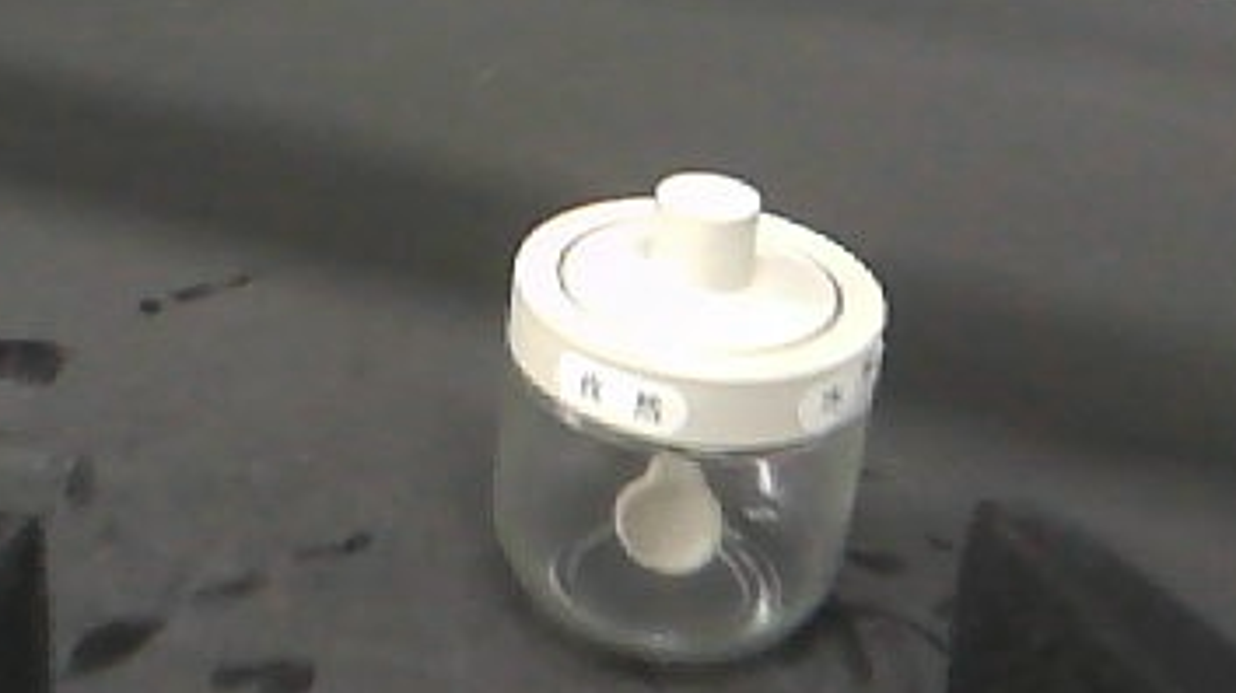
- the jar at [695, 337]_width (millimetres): 77
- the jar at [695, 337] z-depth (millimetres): 354
